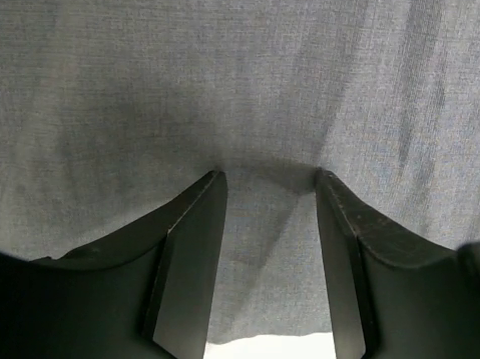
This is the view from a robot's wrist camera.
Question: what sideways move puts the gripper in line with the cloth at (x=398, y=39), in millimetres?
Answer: right by 46 mm

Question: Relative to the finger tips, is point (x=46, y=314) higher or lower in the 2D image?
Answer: lower

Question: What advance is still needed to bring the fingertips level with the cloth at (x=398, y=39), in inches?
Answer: 1.2 in

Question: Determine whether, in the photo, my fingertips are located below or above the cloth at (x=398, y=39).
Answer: below

